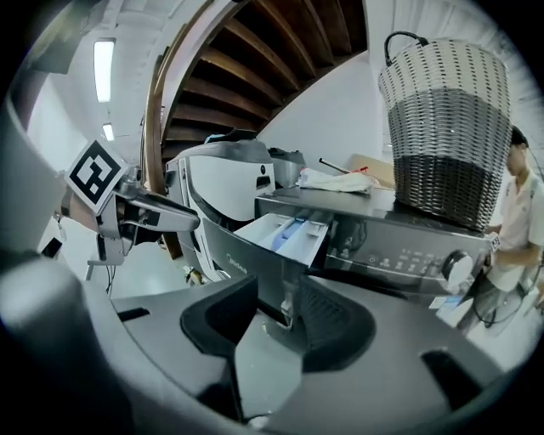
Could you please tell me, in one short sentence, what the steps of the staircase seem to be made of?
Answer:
The steps seem to be made of dark brown wood.
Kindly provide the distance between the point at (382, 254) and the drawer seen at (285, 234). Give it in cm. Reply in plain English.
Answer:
The segment joining the point at (382, 254) and the drawer seen at (285, 234) has a length of 19.0 centimetres.
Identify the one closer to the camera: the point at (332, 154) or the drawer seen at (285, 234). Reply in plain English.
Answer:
The point at (332, 154) and the drawer seen at (285, 234) differ in depth, and the closer of them is the drawer seen at (285, 234).
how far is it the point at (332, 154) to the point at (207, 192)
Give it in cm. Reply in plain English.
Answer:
The 3D distance between the point at (332, 154) and the point at (207, 192) comes to 146.3 centimetres.
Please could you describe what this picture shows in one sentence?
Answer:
A wide-angle view from a gripper shows a washing-machine-like appliance with its drawer pulled open and a two-tone basket on top, with a curved staircase behind and a person at the right.
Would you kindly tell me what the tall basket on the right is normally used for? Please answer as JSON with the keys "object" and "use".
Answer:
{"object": "basket", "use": "holding and carrying items such as laundry"}
